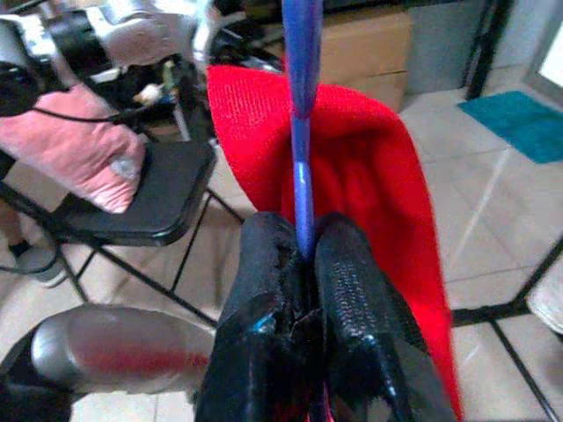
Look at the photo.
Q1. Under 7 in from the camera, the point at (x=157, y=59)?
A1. No.

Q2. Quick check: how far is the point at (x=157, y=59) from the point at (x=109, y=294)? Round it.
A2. 40 in.

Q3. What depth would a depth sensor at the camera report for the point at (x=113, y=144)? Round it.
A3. 35 in.

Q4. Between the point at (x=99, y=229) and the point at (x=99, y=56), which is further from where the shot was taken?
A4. The point at (x=99, y=229).

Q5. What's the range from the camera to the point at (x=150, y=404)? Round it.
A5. 37 in.

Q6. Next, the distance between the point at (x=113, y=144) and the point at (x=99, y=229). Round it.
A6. 8 in.

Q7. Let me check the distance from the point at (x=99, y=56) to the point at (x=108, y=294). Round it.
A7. 40 in.

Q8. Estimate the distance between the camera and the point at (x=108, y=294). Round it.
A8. 46 in.

